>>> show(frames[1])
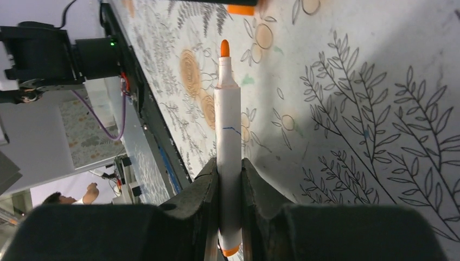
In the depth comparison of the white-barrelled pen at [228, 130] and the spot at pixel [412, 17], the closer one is the spot at pixel [412, 17].
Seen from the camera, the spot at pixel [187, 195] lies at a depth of 8.5 centimeters.
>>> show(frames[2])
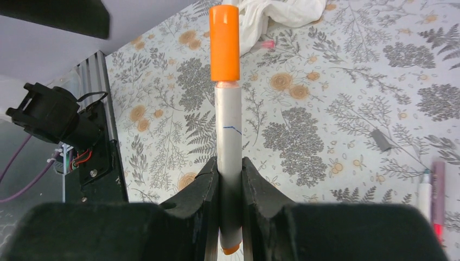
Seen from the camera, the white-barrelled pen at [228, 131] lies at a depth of 10.6 centimeters.
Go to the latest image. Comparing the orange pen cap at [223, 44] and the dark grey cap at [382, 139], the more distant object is the dark grey cap.
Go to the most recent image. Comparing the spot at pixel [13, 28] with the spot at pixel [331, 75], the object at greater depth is the spot at pixel [13, 28].
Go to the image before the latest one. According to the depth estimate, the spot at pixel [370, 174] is 8.6 centimeters from the camera.
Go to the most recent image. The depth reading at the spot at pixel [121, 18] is 62.1 centimeters.
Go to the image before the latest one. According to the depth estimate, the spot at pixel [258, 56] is 12.1 centimeters from the camera.
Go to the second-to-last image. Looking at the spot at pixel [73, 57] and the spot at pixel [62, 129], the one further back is the spot at pixel [62, 129].
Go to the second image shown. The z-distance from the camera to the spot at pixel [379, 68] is 37.1 centimeters.
